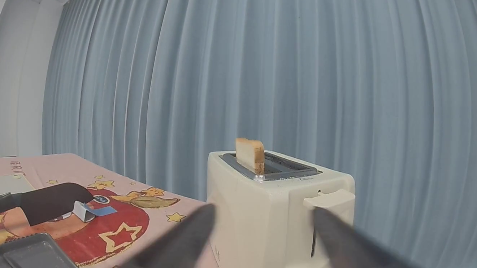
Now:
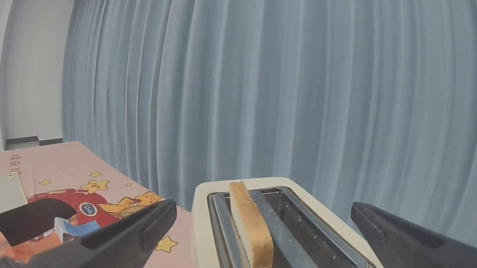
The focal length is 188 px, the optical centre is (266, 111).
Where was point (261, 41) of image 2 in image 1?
[242, 63]
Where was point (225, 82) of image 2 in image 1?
[211, 99]
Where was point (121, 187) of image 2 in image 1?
[126, 184]
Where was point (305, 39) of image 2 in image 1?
[279, 60]
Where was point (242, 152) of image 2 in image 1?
hidden
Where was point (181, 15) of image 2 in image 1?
[170, 39]
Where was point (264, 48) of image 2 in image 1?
[245, 69]
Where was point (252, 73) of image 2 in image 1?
[235, 90]
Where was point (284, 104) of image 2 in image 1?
[264, 115]
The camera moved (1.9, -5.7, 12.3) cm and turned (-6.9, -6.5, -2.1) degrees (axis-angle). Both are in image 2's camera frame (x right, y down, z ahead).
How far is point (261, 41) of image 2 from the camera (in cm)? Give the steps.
Same point in image 1: (242, 63)
Lens distortion: small
With the camera's turn undone = (242, 63) rotated by (6.9, 6.5, 2.1) degrees = (265, 38)
Parallax in x = 265 - 261 = 4 px, too small to triangulate
Depth by eye ≈ 78.4 cm
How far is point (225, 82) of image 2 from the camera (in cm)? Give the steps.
Same point in image 1: (211, 99)
Lens distortion: small
With the camera's turn undone = (211, 99) rotated by (6.9, 6.5, 2.1) degrees = (234, 75)
Parallax in x = 234 - 225 = 9 px, too small to triangulate
Depth by eye ≈ 86.2 cm
